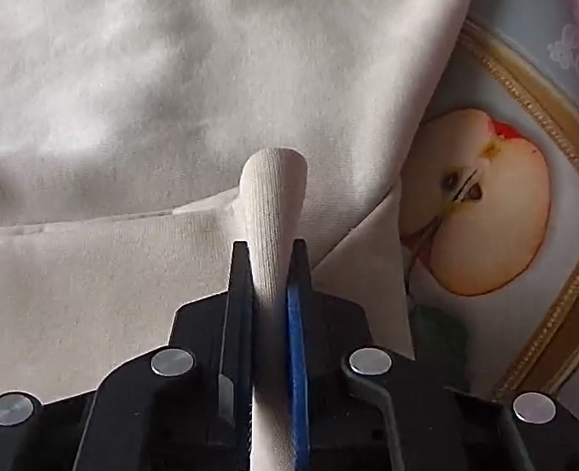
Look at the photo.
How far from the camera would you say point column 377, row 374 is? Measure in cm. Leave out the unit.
8.0
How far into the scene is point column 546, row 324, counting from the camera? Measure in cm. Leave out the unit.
15.3
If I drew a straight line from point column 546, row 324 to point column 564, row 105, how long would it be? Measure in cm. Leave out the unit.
8.6
